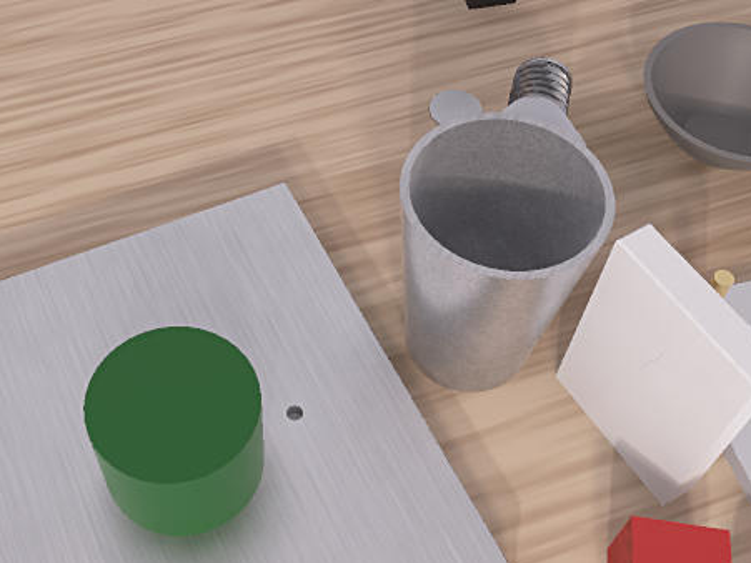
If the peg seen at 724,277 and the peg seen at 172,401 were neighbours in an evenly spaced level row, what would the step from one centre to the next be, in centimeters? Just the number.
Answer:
21.1
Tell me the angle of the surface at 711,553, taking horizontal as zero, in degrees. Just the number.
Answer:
0
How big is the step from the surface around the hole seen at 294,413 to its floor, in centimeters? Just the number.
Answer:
0.6
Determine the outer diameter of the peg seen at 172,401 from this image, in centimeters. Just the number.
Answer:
5.5
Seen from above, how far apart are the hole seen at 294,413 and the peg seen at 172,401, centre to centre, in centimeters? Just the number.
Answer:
4.2
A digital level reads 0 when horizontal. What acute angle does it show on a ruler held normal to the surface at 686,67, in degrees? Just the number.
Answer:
38
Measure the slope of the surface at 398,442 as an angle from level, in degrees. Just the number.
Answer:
0
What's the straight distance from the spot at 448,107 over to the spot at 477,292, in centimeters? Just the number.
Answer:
17.5
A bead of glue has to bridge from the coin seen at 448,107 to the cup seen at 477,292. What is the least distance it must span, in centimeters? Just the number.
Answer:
8.7
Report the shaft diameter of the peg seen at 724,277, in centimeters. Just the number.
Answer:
0.7
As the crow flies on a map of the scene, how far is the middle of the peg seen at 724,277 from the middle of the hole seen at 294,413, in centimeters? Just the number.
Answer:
16.9
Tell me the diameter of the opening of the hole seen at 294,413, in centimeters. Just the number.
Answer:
0.6
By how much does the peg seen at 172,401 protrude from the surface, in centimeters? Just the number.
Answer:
4.3
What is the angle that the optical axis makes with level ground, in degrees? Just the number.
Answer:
55
